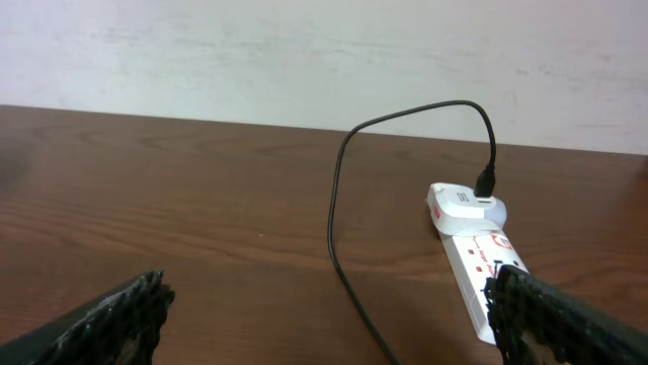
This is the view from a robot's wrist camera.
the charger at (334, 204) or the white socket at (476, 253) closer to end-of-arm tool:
The white socket.
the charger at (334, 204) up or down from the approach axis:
Down.
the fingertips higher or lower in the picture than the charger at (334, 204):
Lower.
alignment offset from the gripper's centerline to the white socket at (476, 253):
Right by 15.0 cm, down by 12.5 cm.
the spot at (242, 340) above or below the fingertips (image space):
Below.
